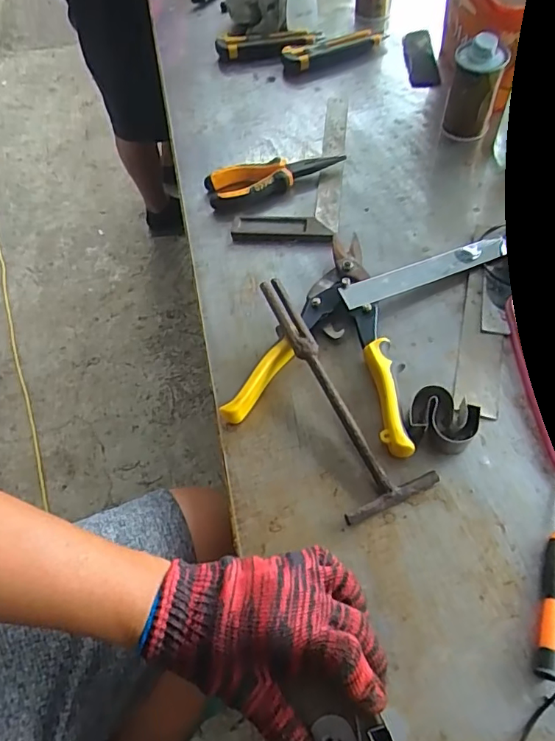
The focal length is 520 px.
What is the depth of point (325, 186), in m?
0.60
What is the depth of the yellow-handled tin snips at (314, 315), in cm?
46.9
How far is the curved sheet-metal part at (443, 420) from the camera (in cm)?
41.7
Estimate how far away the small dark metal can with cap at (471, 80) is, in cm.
58.1
